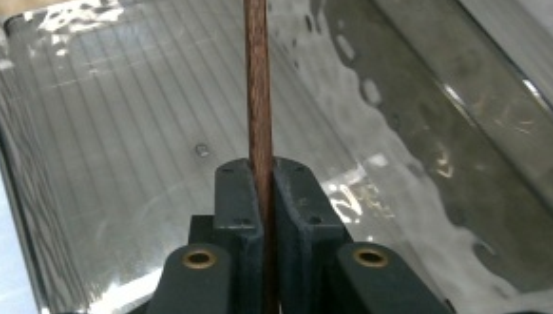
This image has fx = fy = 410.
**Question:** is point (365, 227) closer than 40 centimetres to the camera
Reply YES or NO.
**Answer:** YES

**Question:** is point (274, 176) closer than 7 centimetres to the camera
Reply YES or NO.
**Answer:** NO

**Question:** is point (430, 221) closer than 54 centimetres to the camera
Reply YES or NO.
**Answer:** YES

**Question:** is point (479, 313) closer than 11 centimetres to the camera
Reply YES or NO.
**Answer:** NO

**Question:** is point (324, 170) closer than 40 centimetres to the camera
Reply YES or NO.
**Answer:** YES

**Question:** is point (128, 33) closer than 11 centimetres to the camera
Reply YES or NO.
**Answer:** NO

